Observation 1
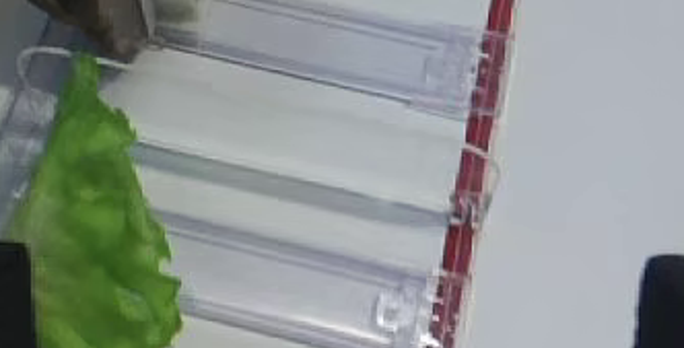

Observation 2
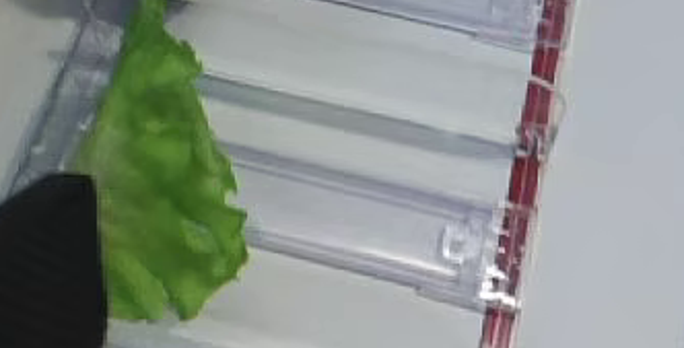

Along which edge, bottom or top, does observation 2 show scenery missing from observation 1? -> bottom
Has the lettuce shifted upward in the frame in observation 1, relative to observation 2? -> no
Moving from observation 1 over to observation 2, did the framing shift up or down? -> down
